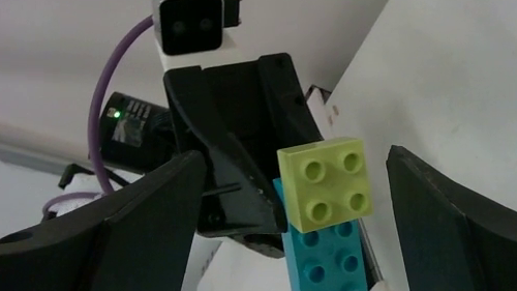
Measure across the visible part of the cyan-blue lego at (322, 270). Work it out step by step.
Physical span: about 3.3 cm
Edge pixels: (289, 275), (364, 264)
Span in the image = sqrt((364 - 289)^2 + (275 - 264)^2) = 76 px
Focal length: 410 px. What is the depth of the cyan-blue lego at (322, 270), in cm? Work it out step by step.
Distance from the camera = focal length * physical span / span in the image = 410 * 3.3 / 76 = 17.8 cm
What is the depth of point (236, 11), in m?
0.28
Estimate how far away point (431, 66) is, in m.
0.46
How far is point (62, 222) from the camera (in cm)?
8.4
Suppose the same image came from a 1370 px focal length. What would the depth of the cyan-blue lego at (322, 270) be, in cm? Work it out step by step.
Distance from the camera = focal length * physical span / span in the image = 1370 * 3.3 / 76 = 59.5 cm
